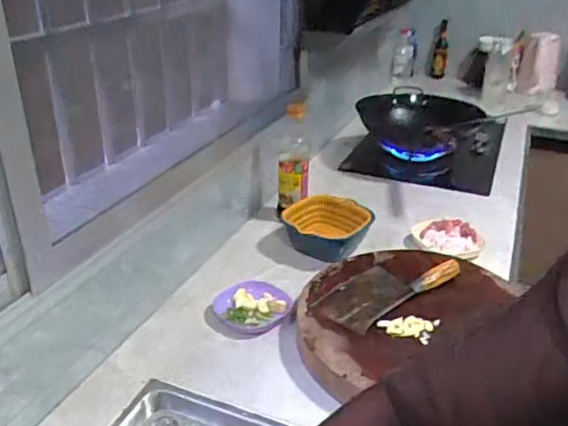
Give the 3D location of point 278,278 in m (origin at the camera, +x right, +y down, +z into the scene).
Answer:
(-0.012, 0.138, 1.194)

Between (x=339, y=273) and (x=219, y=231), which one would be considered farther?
(x=219, y=231)

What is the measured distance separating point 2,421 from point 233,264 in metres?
0.540

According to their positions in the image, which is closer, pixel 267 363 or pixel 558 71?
pixel 267 363

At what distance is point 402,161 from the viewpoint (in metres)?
1.665

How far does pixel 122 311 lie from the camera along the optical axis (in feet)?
3.246

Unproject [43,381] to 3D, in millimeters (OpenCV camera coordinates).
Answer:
(-352, 246, 830)

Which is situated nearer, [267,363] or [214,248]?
[267,363]

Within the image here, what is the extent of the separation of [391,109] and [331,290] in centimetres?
91.8

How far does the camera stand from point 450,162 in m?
1.632

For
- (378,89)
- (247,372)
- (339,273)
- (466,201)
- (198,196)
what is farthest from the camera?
(378,89)

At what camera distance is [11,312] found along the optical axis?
747mm

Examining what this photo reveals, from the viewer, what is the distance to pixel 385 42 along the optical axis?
241.1 centimetres

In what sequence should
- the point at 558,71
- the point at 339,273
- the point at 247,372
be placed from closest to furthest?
the point at 247,372 < the point at 339,273 < the point at 558,71

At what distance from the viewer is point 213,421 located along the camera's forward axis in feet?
2.729

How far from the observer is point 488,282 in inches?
40.46

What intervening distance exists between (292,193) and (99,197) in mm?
434

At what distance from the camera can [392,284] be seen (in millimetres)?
1023

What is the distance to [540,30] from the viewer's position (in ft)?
7.125

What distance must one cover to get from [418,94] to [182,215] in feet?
2.992

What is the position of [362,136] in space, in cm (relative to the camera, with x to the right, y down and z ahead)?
(26.8, -26.1, 193.7)

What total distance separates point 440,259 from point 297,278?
29.6cm

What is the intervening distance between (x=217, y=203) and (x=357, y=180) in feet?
1.570
